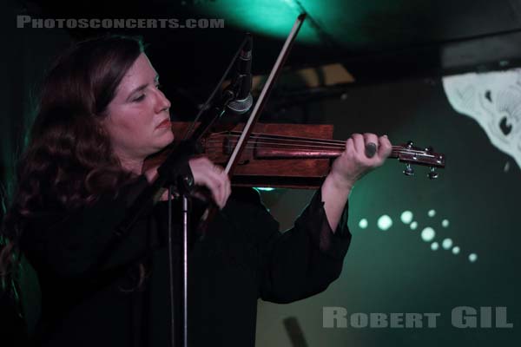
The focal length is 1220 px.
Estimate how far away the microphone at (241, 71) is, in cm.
272.9
